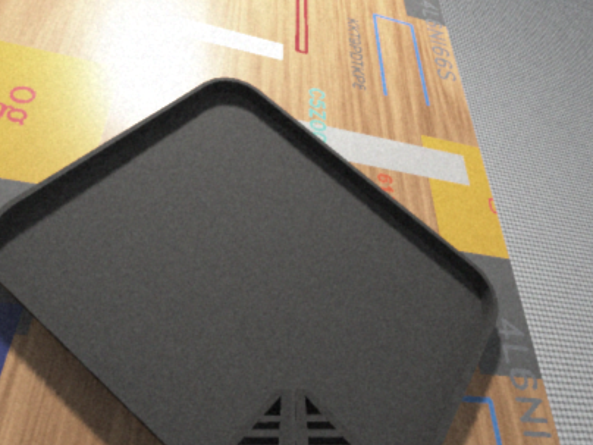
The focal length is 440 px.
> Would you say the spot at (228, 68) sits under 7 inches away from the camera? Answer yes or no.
no
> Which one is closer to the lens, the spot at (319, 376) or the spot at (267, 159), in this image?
the spot at (319, 376)
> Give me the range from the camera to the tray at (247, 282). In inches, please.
around 8.3 inches
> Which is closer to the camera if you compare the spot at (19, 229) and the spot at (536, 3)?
the spot at (19, 229)
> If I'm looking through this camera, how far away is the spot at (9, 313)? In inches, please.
around 6.9 inches
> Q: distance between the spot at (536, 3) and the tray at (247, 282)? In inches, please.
around 92.4 inches
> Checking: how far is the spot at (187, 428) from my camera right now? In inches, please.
around 6.8 inches
